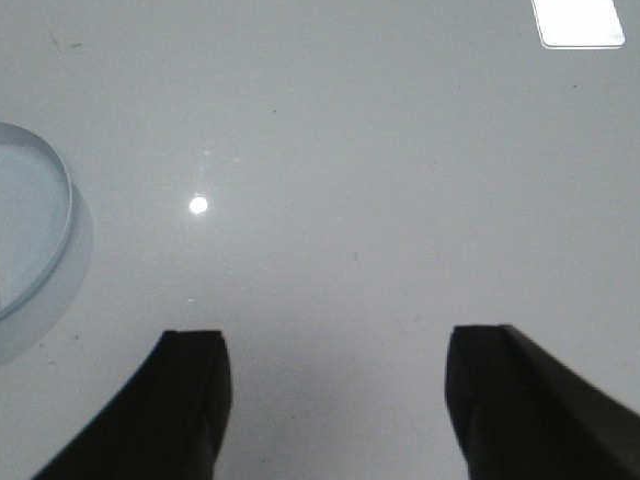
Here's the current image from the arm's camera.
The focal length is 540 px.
(1) Estimate the camera's range to the point at (633, 237). No need to be exact.
Solution: 39 centimetres
(2) Are the camera and the point at (16, 415) separated by more than 25 centimetres?
Solution: yes
(3) dist the point at (82, 258) to the point at (616, 379)? No need to be exact.
Solution: 37 centimetres
(4) How far into the scene is the point at (82, 258), counting from the camera? No need to be exact.
Solution: 39 centimetres
(5) depth from camera for the point at (610, 420)
No need to be exact.
Solution: 8 centimetres
(6) the depth at the point at (444, 235)? No need to be exact.
Solution: 40 centimetres
(7) Between the point at (198, 132) and the point at (616, 379), which is nearer the lens?
Solution: the point at (616, 379)
